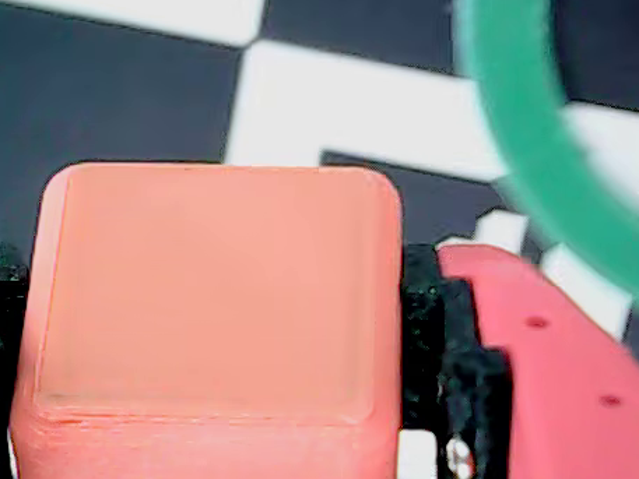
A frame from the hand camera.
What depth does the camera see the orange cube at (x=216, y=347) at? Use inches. 4.2in
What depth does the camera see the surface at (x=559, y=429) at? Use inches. 3.4in
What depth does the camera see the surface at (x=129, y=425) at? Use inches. 4.0in
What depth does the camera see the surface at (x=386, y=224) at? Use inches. 4.7in
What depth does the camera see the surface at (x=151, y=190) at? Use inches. 4.7in
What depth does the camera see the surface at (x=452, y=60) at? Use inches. 9.8in
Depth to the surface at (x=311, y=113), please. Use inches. 10.3in
